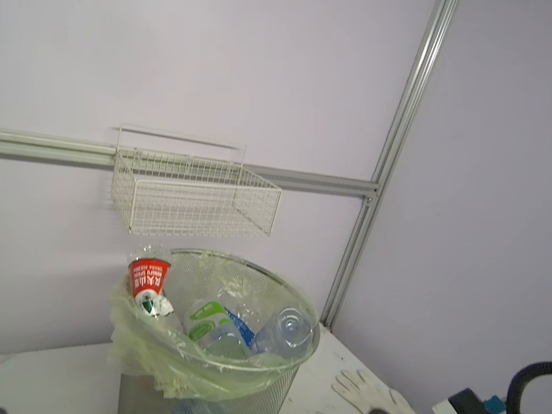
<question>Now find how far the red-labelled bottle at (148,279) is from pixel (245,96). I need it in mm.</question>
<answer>They're about 445mm apart.</answer>
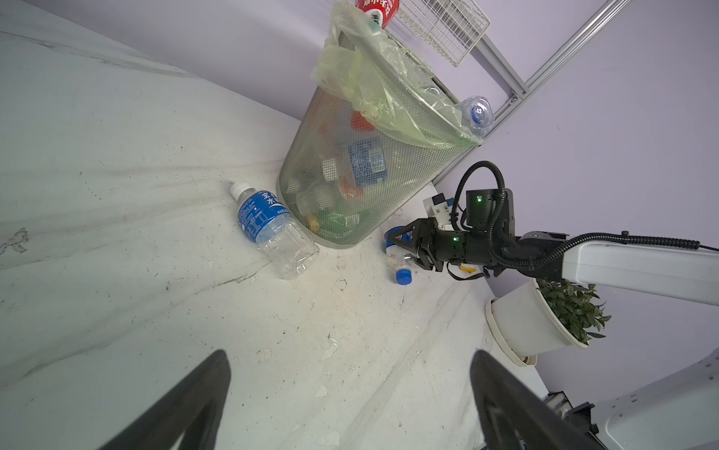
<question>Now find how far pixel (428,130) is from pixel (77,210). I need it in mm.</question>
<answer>They're about 400mm apart.</answer>
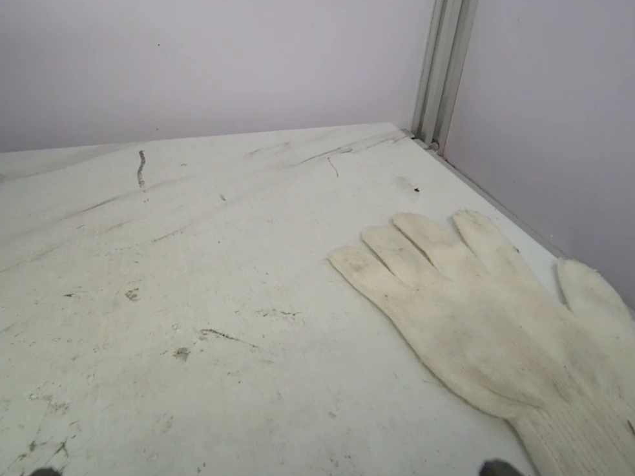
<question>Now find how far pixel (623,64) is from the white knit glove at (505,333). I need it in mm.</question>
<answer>They're about 221mm apart.</answer>
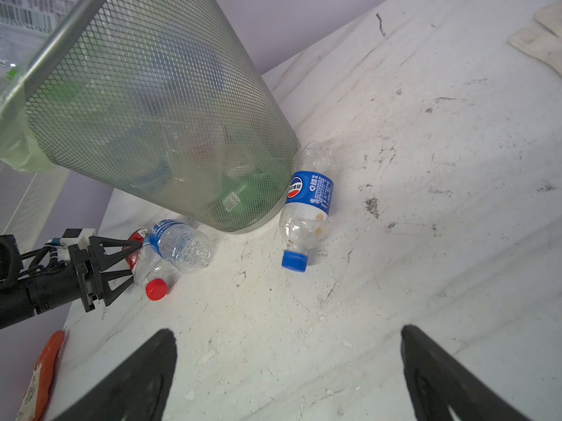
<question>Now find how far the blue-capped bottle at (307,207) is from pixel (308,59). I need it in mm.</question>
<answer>They're about 354mm apart.</answer>
